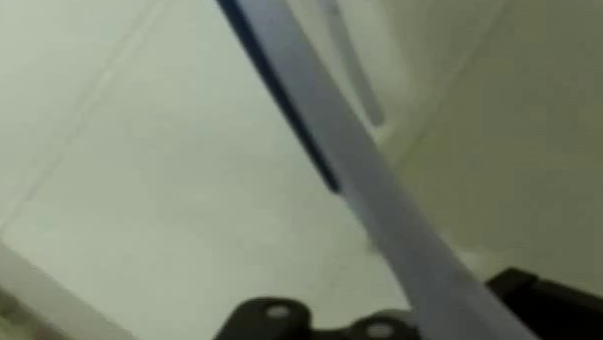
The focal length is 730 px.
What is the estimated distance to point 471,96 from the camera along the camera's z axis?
0.689 feet

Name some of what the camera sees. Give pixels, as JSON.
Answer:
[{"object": "hanger", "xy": [394, 224]}]

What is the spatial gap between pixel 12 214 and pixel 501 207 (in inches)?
5.47

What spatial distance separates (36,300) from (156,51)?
0.078 metres

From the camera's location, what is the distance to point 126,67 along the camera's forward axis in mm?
220

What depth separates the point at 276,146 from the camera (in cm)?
21.3

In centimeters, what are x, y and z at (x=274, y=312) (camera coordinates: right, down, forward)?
(-0.5, 2.5, 12.9)

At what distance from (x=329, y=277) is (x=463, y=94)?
0.066 meters

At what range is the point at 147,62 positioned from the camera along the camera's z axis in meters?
0.220

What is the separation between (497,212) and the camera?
20.4 centimetres

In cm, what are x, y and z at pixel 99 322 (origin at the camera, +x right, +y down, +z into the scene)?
(-5.6, 4.3, 20.9)

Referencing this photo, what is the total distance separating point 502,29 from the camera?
212 mm

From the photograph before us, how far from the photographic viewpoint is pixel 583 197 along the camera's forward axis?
0.202m

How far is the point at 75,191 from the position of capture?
0.707 feet

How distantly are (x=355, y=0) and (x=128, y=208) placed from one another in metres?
0.089
